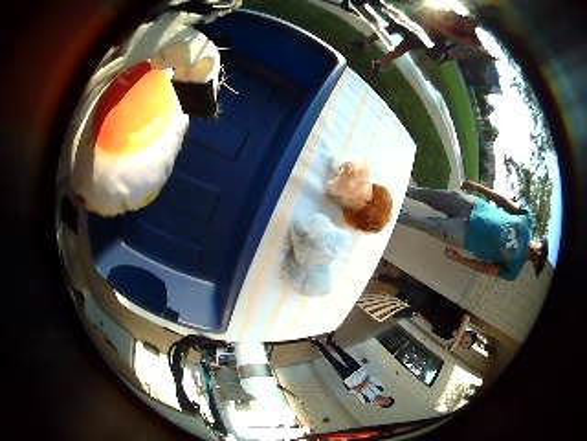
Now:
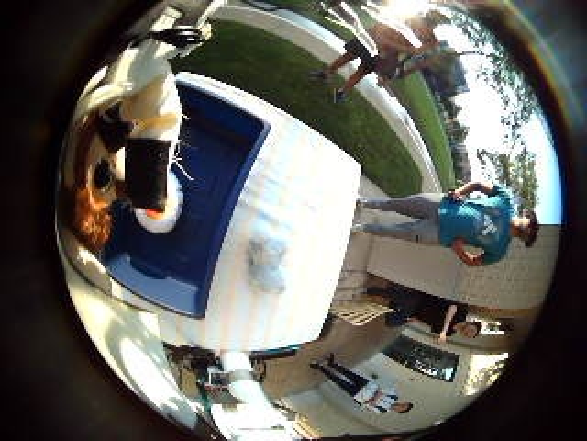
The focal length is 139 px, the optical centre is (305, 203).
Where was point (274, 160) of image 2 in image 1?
[331, 121]
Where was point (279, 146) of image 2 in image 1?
[339, 104]
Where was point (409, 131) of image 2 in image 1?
[444, 118]
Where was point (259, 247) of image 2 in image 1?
[309, 240]
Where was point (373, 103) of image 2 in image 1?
[410, 82]
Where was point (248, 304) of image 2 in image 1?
[276, 299]
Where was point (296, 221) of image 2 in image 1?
hidden
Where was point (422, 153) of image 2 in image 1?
[453, 144]
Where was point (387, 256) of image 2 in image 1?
[406, 245]
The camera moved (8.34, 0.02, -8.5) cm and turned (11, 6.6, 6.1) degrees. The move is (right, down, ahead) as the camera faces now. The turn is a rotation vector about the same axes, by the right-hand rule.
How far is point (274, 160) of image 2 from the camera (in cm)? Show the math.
In image 1: (331, 121)
Lens distortion: too large to triangulate
Depth ≈ 34.3 cm
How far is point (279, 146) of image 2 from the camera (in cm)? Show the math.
In image 1: (339, 104)
Lens distortion: too large to triangulate
Depth ≈ 35.1 cm
